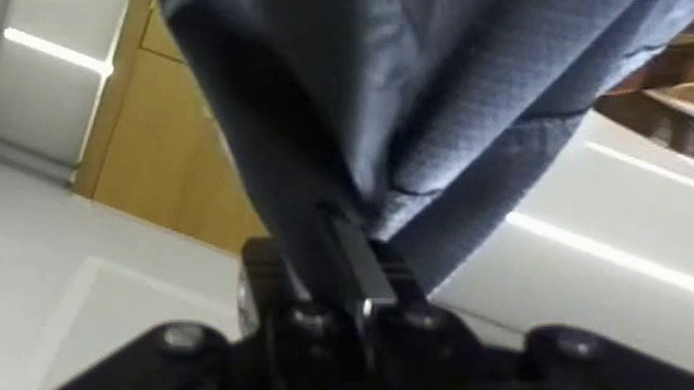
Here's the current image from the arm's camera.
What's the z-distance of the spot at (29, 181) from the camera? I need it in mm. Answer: 2618 mm.
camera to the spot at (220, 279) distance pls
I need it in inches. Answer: 101.8 in.
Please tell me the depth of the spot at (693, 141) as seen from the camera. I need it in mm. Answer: 401 mm.
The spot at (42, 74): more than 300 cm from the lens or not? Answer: Nope.
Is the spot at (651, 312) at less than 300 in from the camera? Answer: Yep.
